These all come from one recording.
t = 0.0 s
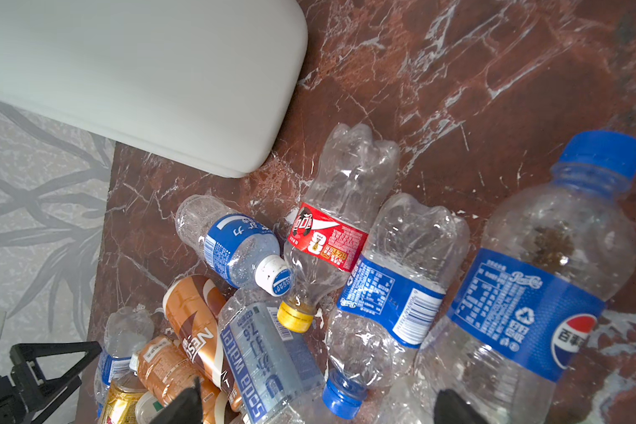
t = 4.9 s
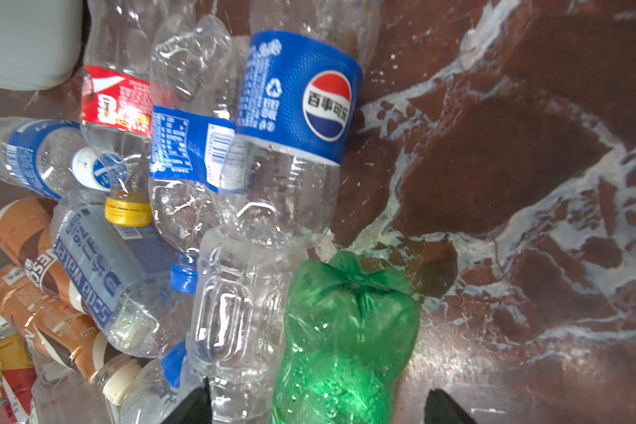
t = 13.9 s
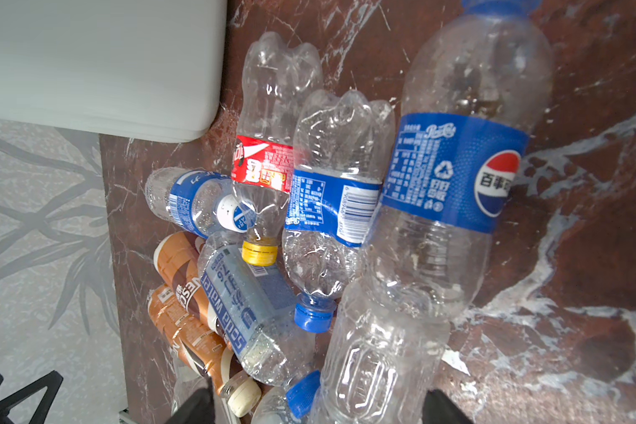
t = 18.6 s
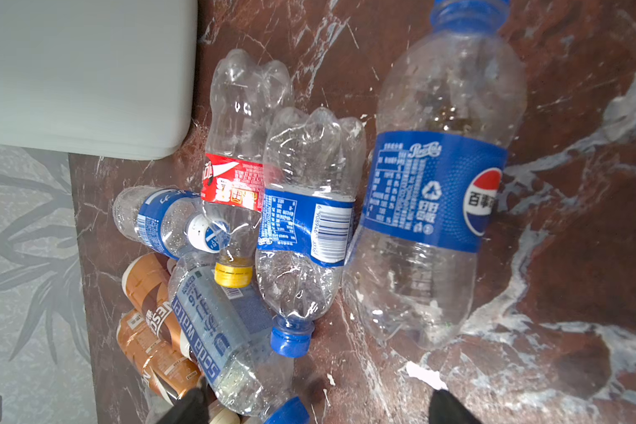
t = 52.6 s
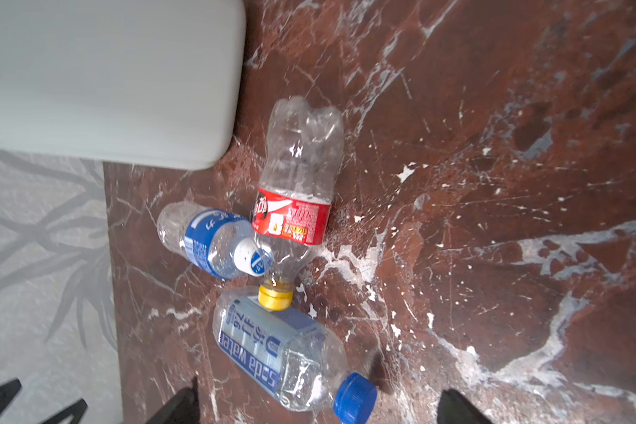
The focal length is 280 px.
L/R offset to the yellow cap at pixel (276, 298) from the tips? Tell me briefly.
It comes to 0.029 m left.

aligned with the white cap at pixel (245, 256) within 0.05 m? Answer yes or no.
No.

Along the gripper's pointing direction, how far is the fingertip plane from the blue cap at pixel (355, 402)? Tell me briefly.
Roughly 0.063 m.

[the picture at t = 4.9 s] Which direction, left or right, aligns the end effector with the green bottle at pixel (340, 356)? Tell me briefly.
The answer is right.

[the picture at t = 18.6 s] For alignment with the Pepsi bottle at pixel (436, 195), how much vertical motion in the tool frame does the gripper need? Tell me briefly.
Around 0.051 m up, I think.

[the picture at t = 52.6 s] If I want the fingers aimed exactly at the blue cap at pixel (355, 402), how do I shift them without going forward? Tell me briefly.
0.029 m right and 0.091 m down.

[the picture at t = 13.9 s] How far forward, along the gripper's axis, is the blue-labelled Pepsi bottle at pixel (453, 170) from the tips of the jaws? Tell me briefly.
That'd be 0.057 m.

